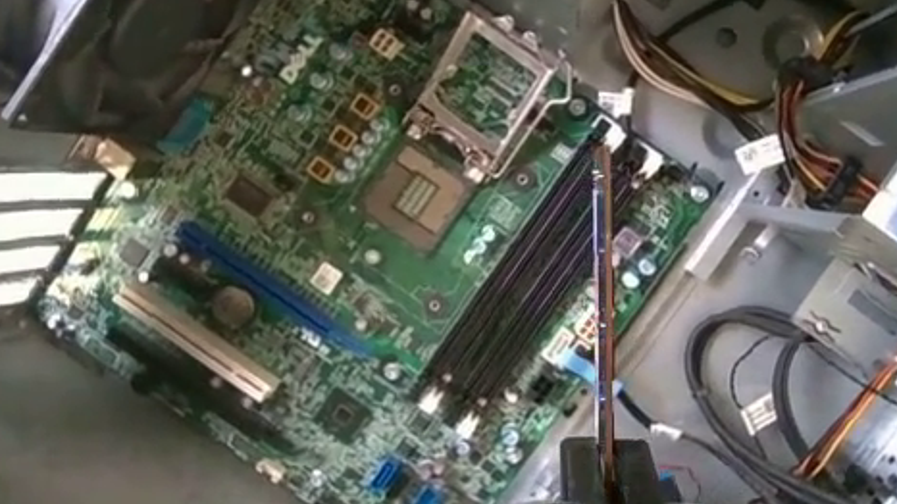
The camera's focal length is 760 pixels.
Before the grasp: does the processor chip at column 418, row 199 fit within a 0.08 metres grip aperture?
yes

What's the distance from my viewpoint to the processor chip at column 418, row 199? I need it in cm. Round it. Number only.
37

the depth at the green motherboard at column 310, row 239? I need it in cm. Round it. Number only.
37

